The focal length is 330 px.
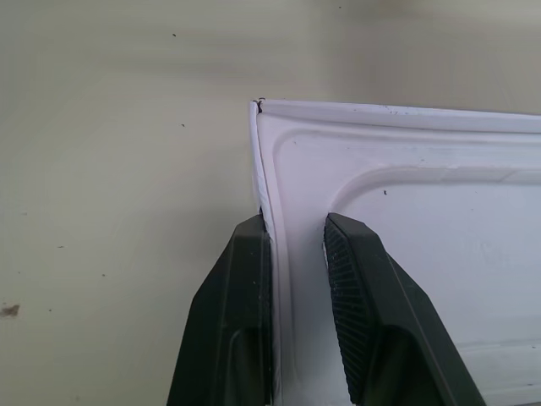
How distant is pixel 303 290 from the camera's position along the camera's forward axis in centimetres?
8.8

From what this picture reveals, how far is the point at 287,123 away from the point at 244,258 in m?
0.056

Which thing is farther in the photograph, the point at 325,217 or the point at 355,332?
the point at 325,217

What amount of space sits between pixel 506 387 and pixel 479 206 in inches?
2.13

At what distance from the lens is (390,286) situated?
0.064 metres

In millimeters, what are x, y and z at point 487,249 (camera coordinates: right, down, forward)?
(71, 15, 106)

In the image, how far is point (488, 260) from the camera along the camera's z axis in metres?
0.105

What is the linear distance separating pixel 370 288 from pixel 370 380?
0.70 inches

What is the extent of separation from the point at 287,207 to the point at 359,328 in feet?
0.134

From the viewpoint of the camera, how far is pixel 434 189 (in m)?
0.111

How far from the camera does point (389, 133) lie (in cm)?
11.5

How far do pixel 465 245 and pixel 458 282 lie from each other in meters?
0.012

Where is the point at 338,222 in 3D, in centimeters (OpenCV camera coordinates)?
(1.8, 0.5, 8.1)

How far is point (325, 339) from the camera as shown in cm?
8.4

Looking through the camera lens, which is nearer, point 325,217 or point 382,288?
point 382,288

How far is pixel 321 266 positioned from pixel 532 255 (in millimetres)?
76

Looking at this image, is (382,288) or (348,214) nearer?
(382,288)

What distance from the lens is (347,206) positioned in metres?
0.102

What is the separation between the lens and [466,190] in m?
0.113

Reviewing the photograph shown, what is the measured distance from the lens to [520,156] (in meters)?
0.124

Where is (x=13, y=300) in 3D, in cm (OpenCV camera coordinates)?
(-7.6, 3.0, 9.9)
